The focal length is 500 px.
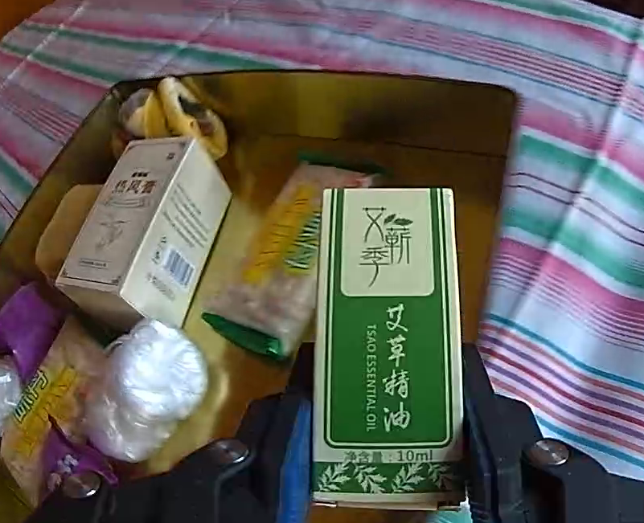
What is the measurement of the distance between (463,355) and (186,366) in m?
0.140

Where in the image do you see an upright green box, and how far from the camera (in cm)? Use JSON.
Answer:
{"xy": [387, 333], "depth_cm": 10.5}

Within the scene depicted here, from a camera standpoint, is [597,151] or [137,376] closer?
[137,376]

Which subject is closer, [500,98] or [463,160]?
[500,98]

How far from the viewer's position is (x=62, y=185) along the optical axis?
29.7 centimetres

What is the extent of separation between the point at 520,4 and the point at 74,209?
341mm

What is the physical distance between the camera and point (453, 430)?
0.310 ft

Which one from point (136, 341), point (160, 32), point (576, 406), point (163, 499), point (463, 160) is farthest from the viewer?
point (160, 32)

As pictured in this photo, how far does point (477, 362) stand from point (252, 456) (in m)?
0.054

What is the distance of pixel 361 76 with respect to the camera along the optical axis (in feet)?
0.768

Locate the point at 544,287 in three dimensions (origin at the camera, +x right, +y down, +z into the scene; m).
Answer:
(0.098, 0.013, 0.204)

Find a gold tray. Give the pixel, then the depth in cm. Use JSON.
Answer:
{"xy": [468, 115], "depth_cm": 22.2}

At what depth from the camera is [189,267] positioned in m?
0.252

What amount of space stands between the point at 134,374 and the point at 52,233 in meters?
0.126

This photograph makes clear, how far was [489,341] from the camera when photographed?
202 millimetres

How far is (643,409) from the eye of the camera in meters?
0.167

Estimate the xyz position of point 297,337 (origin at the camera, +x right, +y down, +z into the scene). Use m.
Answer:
(-0.011, 0.033, 0.213)

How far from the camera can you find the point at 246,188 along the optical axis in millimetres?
292

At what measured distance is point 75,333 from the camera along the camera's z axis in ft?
0.801
